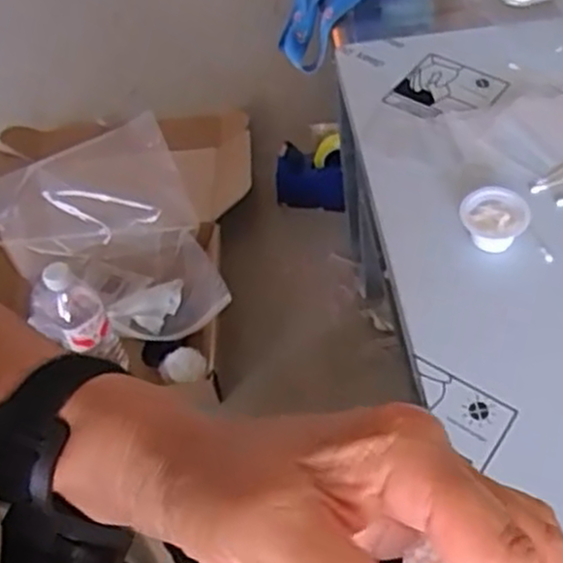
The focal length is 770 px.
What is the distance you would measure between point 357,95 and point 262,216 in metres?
0.558

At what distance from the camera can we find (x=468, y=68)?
0.737 m

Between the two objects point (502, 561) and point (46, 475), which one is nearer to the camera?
point (502, 561)

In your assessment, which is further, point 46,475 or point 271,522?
point 46,475

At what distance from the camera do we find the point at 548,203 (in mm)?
618

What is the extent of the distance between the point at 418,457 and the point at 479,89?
0.581 metres

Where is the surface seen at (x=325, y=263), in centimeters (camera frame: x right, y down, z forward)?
(7.3, -3.1, 123.2)

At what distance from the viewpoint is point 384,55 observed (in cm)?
76.7

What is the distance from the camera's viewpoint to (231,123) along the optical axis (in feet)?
4.552

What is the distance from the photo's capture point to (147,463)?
0.801 feet

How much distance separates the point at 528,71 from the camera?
72.0 centimetres

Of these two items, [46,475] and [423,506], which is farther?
[46,475]

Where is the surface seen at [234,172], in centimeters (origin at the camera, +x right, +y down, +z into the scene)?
(-7.8, -18.9, 133.9)

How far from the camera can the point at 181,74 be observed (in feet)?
5.237

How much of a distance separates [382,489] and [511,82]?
1.953ft

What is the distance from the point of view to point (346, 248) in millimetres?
1212

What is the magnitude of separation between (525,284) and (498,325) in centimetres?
4.4

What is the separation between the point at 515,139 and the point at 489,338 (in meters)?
0.205

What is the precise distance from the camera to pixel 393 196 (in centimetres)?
64.2

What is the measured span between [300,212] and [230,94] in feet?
1.197

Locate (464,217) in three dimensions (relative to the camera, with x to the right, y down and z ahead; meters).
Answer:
(0.145, -0.051, 0.590)
